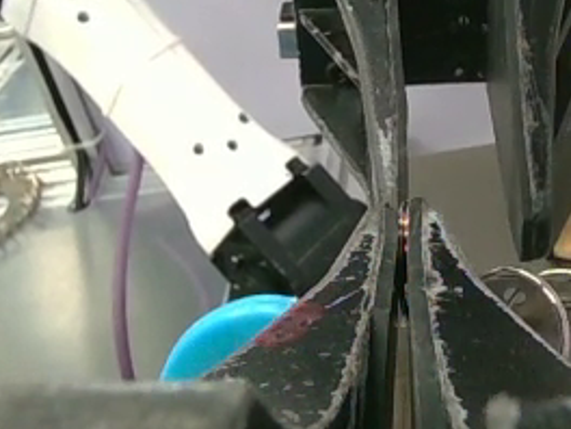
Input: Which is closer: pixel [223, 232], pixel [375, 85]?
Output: Pixel [375, 85].
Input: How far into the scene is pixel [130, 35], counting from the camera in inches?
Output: 19.7 inches.
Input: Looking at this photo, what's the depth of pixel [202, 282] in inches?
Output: 27.9 inches.
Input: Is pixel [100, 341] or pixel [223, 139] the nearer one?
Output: Pixel [223, 139].
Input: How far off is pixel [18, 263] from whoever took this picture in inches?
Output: 31.3 inches.
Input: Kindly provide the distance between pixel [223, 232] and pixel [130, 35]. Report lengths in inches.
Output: 5.0 inches.
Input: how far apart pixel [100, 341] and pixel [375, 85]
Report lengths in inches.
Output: 21.7 inches.
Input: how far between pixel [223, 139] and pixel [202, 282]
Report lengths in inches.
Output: 9.2 inches.
